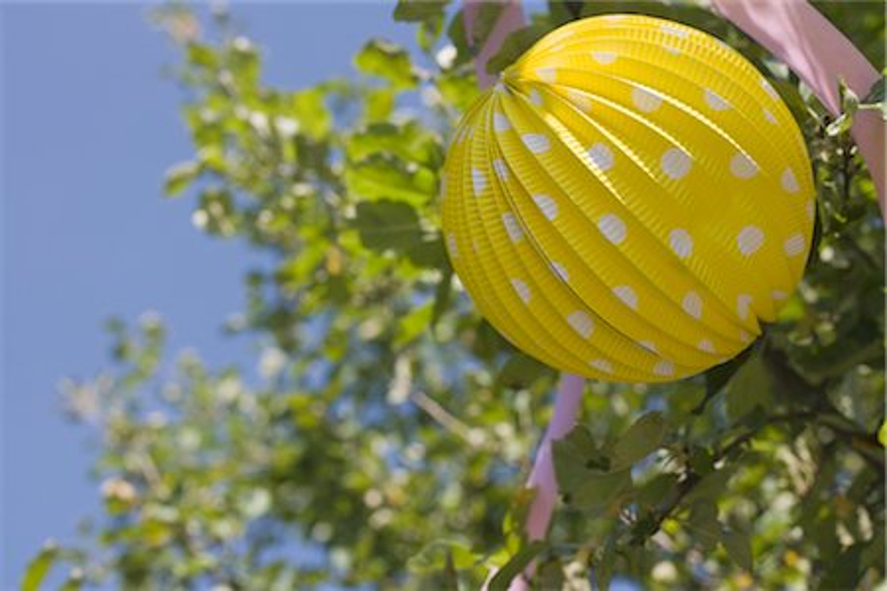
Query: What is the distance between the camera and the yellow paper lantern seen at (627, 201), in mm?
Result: Roughly 1206 mm
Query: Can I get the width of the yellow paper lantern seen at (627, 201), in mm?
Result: Roughly 210 mm
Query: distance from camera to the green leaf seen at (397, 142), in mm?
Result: Roughly 1649 mm
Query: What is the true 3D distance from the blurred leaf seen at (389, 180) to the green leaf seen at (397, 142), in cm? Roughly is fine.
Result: Roughly 6 cm
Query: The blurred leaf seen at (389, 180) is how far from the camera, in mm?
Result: Roughly 1599 mm
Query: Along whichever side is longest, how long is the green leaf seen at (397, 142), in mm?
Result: Roughly 69 mm
